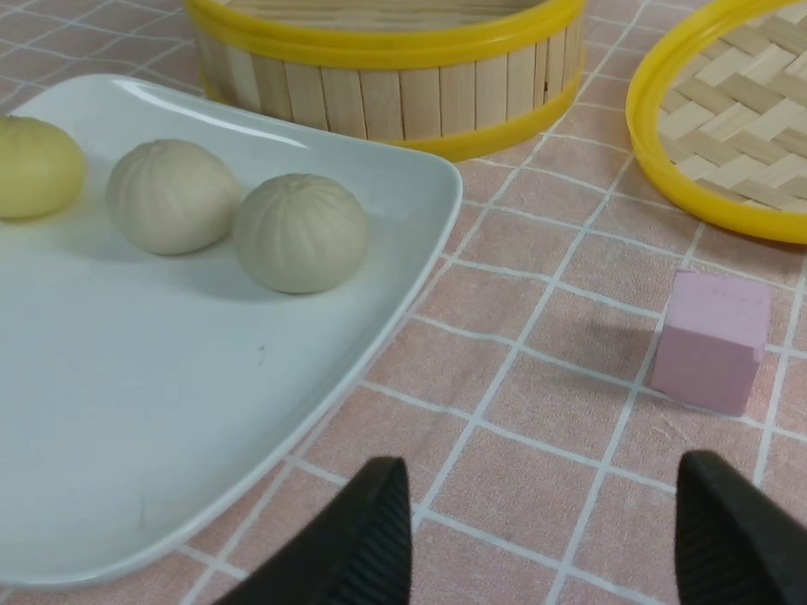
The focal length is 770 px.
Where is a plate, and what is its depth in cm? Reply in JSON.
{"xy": [145, 376], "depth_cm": 28.6}
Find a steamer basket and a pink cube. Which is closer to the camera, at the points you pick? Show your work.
Steamer basket: pixel (434, 70), depth ≈ 37.0 cm
Pink cube: pixel (712, 344), depth ≈ 26.6 cm
Depths: 26.6 < 37.0
Closer: pink cube
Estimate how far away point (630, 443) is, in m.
0.272
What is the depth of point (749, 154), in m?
0.399
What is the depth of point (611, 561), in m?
0.238
